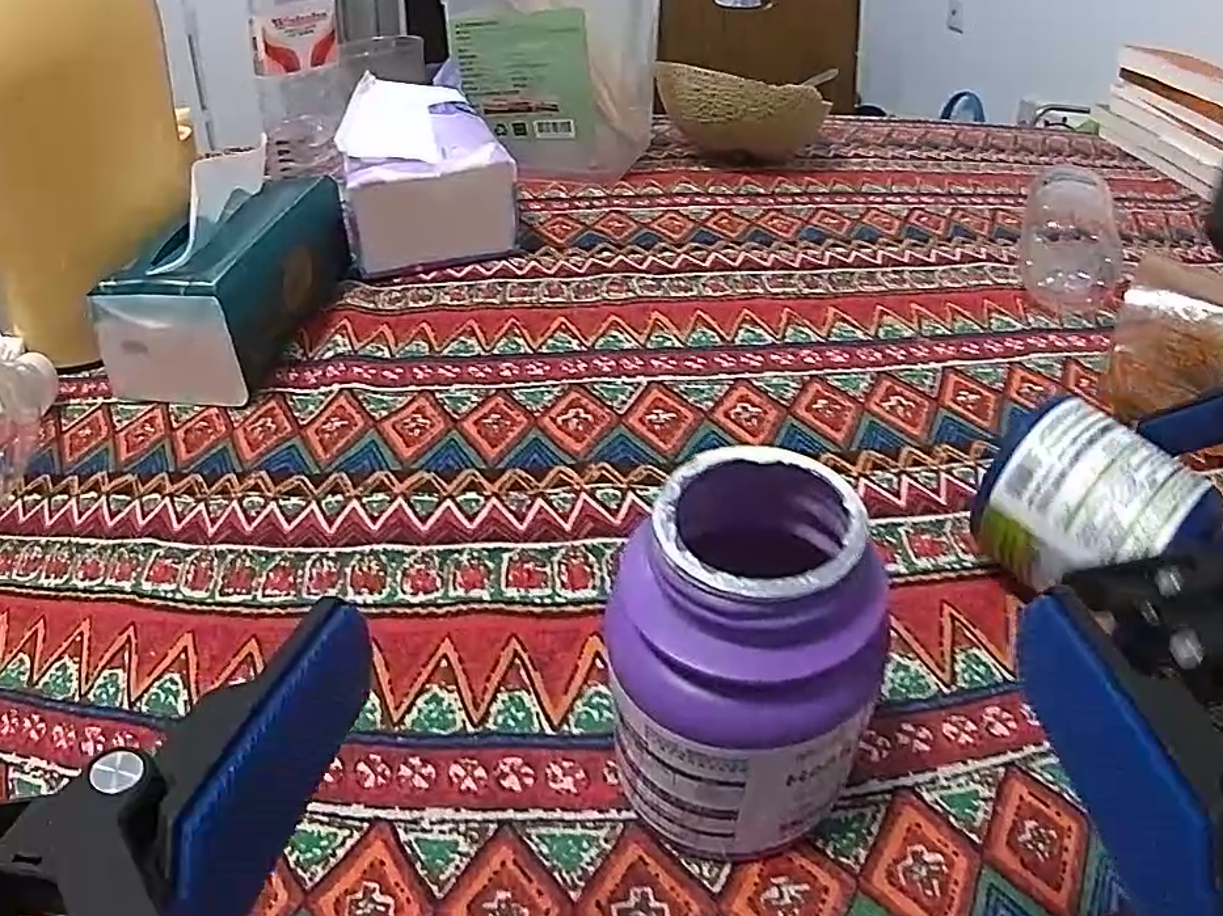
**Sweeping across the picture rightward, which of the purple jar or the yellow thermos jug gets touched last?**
the purple jar

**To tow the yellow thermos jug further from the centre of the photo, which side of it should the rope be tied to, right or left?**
left

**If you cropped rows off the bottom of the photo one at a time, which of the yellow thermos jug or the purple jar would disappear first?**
the purple jar

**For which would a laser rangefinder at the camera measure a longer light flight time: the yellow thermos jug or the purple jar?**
the yellow thermos jug

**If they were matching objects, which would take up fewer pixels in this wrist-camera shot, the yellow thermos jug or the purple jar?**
the yellow thermos jug

